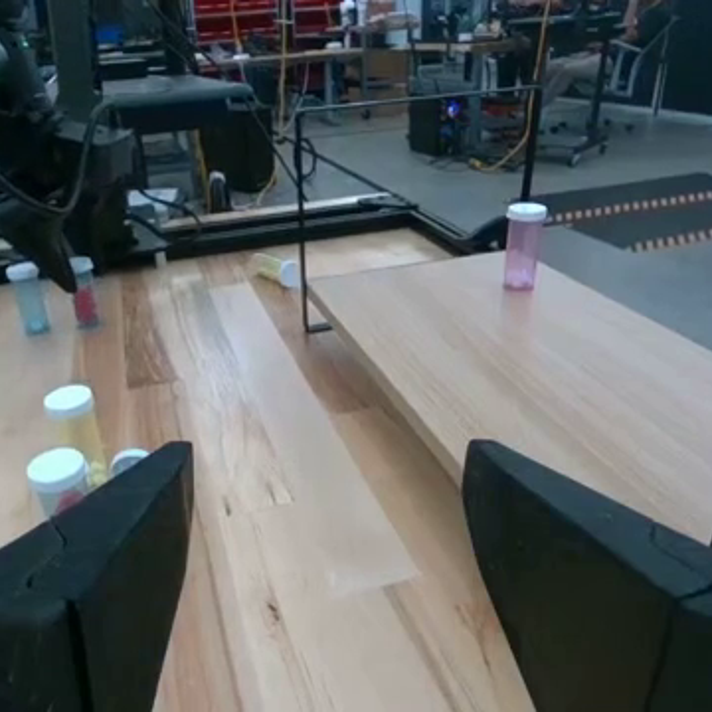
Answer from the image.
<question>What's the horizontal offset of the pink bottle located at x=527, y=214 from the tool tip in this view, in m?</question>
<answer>right 0.173 m</answer>
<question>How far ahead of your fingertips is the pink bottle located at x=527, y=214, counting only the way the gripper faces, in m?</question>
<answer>0.372 m</answer>
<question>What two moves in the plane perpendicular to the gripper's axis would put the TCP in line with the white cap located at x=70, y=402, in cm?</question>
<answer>left 12.2 cm / down 8.9 cm</answer>
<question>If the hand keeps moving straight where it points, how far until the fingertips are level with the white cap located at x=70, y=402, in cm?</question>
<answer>22.2 cm</answer>
